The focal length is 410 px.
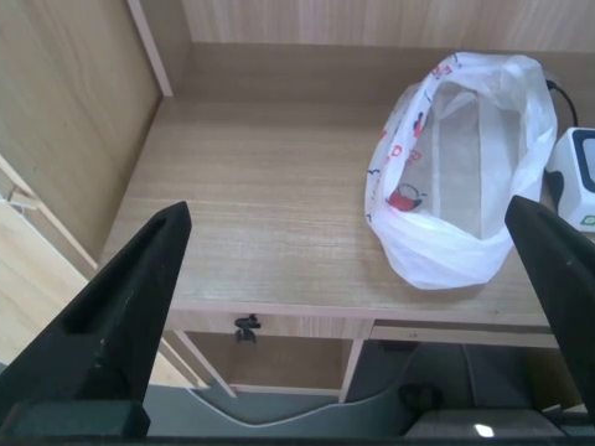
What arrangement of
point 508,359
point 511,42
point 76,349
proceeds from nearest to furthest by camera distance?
point 76,349 → point 511,42 → point 508,359

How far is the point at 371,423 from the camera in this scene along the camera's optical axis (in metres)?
0.985

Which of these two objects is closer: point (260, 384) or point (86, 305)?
point (86, 305)

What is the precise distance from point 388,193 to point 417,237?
0.159ft

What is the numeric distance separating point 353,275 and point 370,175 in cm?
12.0

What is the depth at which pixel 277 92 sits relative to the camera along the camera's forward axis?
2.033 ft

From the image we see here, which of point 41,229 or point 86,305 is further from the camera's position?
point 41,229

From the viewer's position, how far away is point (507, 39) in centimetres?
64.9

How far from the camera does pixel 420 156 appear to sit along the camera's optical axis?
0.537 meters

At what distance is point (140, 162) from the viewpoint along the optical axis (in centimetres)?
54.0

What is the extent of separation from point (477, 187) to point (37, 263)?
534 millimetres

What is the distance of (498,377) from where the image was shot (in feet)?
3.378

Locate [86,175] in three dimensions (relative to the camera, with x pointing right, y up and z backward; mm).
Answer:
(-238, 54, -468)

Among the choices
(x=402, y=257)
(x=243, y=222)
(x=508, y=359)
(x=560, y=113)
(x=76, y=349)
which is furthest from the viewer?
(x=508, y=359)

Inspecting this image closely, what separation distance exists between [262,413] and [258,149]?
0.733 m

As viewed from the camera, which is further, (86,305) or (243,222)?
(243,222)

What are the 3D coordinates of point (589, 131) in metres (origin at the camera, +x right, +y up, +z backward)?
(0.342, 0.107, -0.470)

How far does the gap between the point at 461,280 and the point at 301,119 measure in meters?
0.317

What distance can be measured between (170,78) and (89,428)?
608mm

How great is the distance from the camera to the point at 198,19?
66.2 cm

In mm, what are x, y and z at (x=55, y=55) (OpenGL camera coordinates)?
(-234, 162, -402)

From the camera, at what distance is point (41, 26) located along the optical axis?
0.382m

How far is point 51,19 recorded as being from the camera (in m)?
0.393
